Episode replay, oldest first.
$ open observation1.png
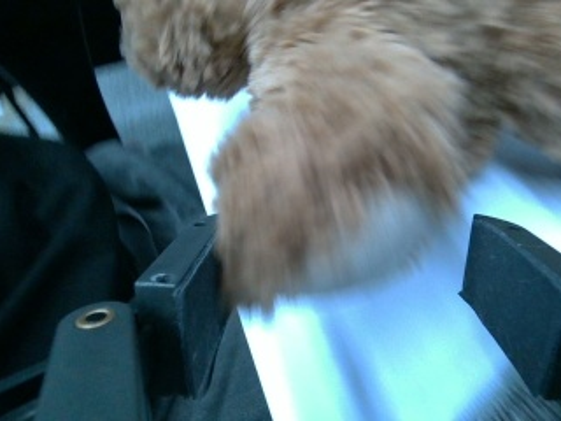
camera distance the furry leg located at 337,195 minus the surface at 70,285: -162 mm
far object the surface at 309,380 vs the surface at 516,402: The surface at 309,380
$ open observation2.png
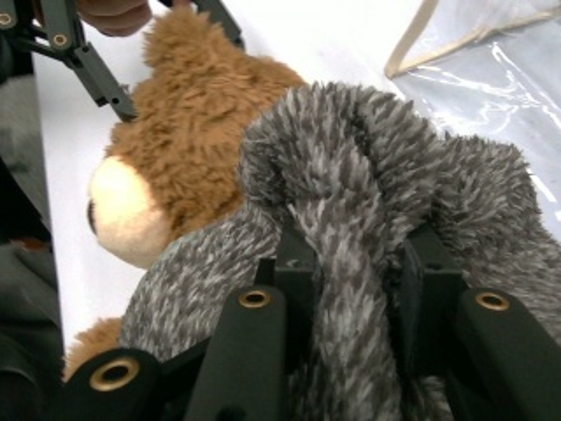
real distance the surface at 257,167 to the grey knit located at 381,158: 31 mm
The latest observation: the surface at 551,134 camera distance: 273 mm
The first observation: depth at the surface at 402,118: 85 mm
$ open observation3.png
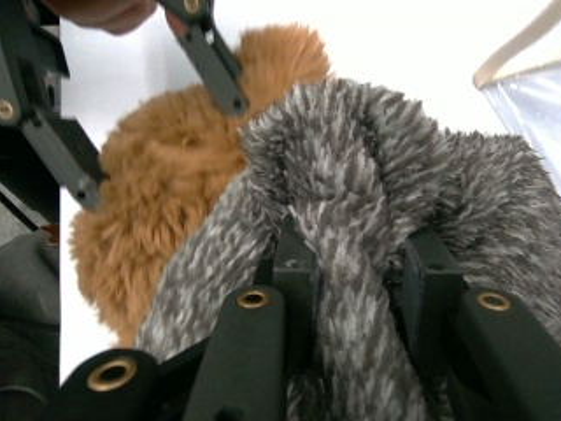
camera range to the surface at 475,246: 94 mm
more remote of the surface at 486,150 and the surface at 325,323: The surface at 486,150
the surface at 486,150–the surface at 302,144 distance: 51 mm
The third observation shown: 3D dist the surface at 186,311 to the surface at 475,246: 74 mm
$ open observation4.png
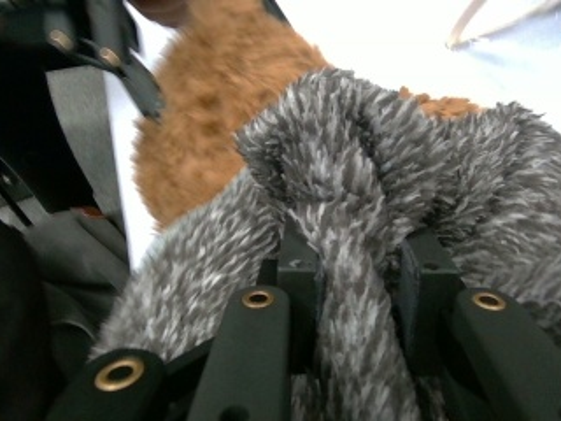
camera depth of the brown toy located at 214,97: 166 mm
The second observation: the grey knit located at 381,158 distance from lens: 87 mm
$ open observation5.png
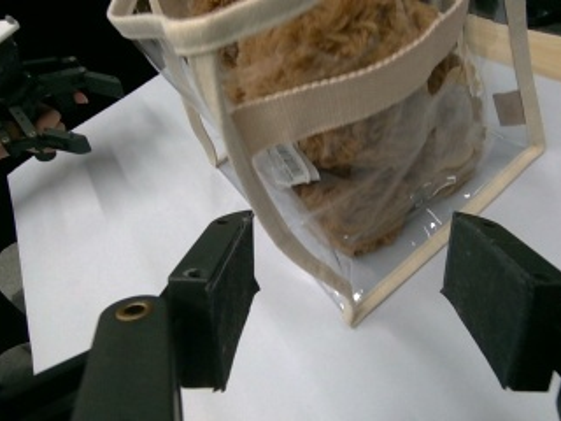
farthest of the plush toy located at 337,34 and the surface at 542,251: The surface at 542,251
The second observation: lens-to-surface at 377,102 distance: 91 mm
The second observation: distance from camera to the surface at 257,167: 98 mm
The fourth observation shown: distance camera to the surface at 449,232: 94 mm
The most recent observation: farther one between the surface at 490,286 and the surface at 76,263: The surface at 76,263
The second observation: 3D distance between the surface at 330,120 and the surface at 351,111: 6 mm
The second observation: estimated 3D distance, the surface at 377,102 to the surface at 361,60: 281 mm
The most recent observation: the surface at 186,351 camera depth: 74 mm
